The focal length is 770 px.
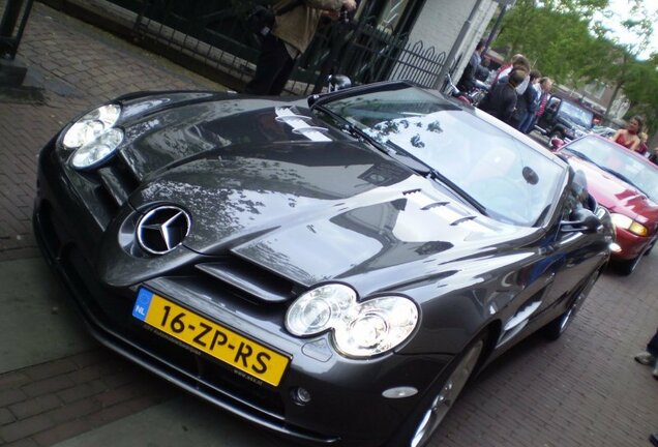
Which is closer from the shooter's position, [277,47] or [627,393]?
[627,393]

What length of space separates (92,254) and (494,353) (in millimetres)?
1954

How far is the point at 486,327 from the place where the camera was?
10.9 feet

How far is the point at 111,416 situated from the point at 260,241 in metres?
0.88

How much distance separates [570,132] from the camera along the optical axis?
27969 millimetres

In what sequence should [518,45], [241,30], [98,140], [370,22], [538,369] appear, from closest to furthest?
[98,140] → [538,369] → [241,30] → [370,22] → [518,45]

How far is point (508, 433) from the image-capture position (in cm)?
422

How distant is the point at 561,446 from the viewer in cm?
432

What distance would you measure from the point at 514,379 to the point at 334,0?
414cm

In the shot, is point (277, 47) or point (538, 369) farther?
point (277, 47)

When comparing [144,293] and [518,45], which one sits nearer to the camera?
[144,293]

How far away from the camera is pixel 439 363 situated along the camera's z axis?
2.94m

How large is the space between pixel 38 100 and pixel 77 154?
3.05 meters

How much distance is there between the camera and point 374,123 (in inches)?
179

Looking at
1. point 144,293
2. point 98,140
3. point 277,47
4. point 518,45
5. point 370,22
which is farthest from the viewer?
point 518,45

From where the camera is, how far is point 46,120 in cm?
595

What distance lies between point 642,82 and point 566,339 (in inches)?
1868

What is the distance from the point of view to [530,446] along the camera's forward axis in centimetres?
418

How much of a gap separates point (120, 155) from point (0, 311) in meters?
0.84

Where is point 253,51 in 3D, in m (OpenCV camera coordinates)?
(-1.00, -2.30, 10.34)

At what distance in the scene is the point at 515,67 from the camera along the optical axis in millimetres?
11016

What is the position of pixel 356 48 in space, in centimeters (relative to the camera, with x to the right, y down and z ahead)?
(35, -227, 1000)

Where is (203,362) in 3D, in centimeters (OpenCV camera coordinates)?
(-47, 52, 287)
